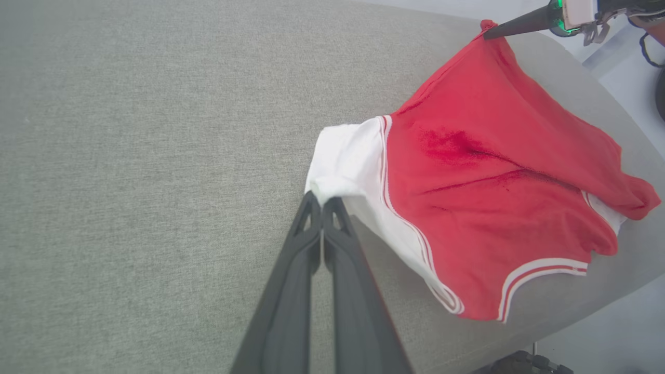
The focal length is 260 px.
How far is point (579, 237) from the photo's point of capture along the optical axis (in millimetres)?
267

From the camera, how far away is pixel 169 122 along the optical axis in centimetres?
22.0

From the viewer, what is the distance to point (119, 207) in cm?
18.2

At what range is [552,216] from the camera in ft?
0.845

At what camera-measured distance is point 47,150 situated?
188 millimetres

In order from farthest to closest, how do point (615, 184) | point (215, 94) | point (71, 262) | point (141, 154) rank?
point (615, 184) → point (215, 94) → point (141, 154) → point (71, 262)

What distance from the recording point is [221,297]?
176mm

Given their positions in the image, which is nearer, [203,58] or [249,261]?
[249,261]

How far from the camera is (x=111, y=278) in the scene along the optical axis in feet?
0.538

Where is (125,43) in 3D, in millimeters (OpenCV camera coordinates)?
(-216, -139, 256)

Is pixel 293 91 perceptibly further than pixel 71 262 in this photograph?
Yes

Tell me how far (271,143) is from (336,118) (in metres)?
0.072

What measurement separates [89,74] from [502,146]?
16.40 inches

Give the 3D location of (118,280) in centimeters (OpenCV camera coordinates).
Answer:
(-14.3, 6.9, 16.5)

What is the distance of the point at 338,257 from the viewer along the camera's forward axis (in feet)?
0.235

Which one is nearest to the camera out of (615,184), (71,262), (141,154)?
(71,262)

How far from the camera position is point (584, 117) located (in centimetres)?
38.2

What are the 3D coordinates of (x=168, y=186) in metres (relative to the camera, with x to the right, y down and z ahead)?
(-0.127, 0.007, 0.196)

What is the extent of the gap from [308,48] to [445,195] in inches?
9.05

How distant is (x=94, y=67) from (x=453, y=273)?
1.235ft

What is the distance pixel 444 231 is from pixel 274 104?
200 millimetres

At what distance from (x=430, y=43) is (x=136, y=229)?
420 millimetres

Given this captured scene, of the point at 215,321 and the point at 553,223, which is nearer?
the point at 215,321
